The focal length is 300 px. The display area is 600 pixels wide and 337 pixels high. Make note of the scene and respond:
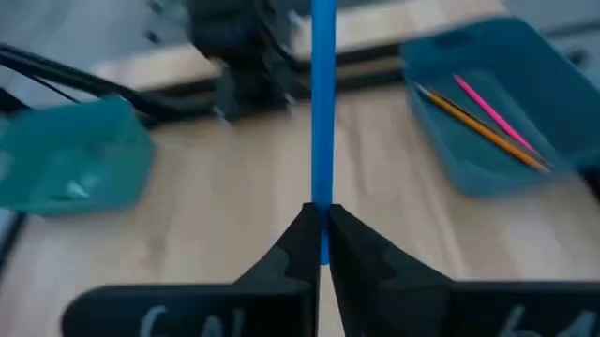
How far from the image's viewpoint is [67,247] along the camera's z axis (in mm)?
399

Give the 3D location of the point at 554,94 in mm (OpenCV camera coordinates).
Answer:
(286, -81, 335)

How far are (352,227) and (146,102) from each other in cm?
44.3

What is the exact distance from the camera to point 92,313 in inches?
1.41

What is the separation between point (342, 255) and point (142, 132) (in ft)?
1.289

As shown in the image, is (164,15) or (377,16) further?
(164,15)

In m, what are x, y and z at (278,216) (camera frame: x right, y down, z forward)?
(-0.023, 0.059, 0.362)

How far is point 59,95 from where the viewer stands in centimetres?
44.2

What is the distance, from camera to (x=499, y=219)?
1.025 feet

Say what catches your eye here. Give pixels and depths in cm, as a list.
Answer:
- pink pencil (492, 111): 37.2 cm
- blue pencil (323, 104): 9.4 cm

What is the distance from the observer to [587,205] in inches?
11.90

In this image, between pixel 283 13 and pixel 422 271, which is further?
pixel 283 13

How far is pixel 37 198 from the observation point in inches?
16.80

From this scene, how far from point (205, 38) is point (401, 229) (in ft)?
0.994

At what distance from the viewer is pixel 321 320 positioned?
29.8 centimetres

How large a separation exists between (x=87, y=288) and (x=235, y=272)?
18.9 cm

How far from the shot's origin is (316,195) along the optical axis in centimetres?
10.1

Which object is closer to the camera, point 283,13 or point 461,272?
point 461,272
